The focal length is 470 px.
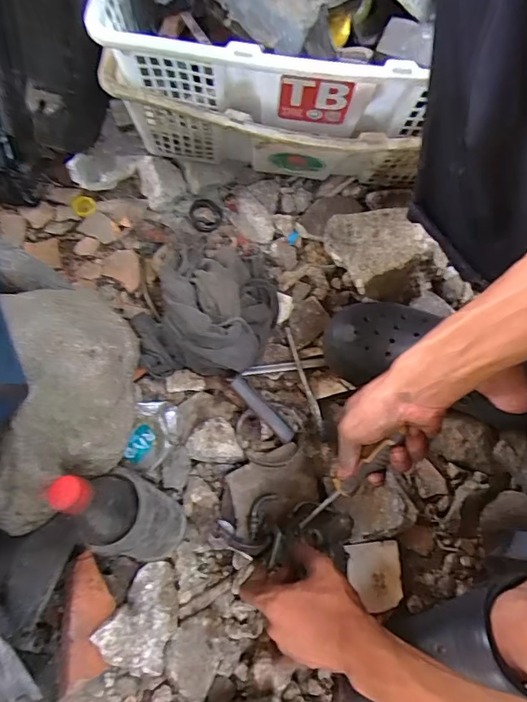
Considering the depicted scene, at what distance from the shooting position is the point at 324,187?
728 millimetres

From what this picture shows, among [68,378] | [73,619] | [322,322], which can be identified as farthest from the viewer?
[322,322]

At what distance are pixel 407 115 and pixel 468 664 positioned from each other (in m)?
0.57

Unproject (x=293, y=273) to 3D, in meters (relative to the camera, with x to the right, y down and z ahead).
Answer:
(0.044, -0.114, 0.686)

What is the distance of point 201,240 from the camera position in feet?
2.19

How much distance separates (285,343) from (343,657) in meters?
0.38

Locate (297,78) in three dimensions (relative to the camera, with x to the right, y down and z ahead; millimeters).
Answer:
(35, -282, 482)

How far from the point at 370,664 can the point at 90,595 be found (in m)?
0.31

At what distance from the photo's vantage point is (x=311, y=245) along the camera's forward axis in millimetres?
694

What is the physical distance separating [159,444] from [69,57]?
46.2cm

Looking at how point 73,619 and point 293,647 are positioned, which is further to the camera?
point 73,619

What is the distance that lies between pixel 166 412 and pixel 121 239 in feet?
0.91

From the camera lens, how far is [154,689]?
1.640 ft

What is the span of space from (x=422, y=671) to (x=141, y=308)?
52.3 centimetres

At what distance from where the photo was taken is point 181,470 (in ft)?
1.89

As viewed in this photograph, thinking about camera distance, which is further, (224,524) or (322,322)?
(322,322)

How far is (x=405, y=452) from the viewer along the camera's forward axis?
1.356ft

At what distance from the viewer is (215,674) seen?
499 mm

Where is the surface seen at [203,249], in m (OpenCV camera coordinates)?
(-0.085, -0.144, 0.665)

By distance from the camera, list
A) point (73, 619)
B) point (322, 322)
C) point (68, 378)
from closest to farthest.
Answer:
point (68, 378), point (73, 619), point (322, 322)

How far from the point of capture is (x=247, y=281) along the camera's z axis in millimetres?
627

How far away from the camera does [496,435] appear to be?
583 millimetres

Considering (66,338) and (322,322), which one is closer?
(66,338)
